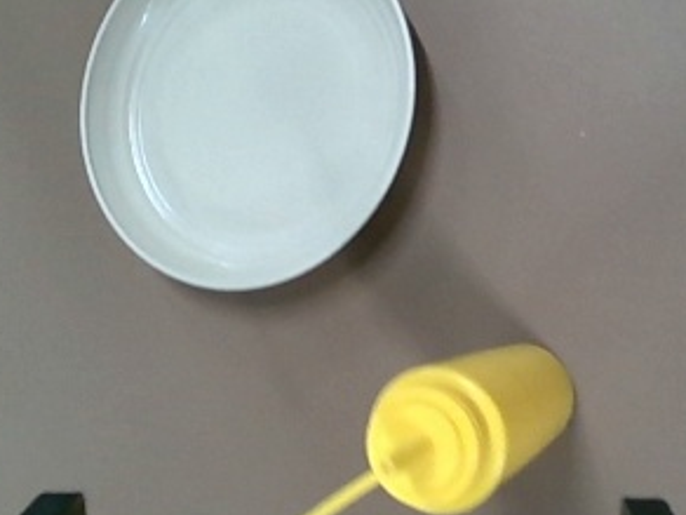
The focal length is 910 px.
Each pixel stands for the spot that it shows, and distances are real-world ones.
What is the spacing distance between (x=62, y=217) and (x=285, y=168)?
0.152 meters

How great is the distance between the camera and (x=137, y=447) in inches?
20.42

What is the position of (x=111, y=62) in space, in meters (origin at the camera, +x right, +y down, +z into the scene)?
(-0.129, -0.110, 0.514)

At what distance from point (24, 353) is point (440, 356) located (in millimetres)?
257

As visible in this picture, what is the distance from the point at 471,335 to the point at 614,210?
0.299 ft

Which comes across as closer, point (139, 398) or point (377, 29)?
point (377, 29)

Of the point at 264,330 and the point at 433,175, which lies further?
the point at 264,330

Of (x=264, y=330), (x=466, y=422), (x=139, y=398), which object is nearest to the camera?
(x=466, y=422)

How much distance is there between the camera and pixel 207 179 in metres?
0.499

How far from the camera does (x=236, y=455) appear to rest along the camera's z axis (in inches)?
19.39

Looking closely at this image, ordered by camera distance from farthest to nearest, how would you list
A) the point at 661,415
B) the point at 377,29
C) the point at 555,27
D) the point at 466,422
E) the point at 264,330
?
the point at 264,330 → the point at 377,29 → the point at 555,27 → the point at 661,415 → the point at 466,422

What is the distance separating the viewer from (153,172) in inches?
20.14

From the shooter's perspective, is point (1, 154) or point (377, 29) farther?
point (1, 154)

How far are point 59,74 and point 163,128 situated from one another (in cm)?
9.0

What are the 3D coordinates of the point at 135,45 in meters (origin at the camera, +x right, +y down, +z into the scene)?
(-0.116, -0.119, 0.514)

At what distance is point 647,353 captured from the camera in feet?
1.327

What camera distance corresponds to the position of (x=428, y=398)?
0.297 m

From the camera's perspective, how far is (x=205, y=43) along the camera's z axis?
0.503 metres

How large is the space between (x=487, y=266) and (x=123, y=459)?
0.765 feet

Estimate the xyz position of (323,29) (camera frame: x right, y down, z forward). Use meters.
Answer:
(-0.010, -0.120, 0.473)

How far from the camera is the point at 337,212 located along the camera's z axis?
459mm

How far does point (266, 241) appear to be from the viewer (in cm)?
47.7

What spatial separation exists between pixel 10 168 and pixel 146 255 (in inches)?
5.33
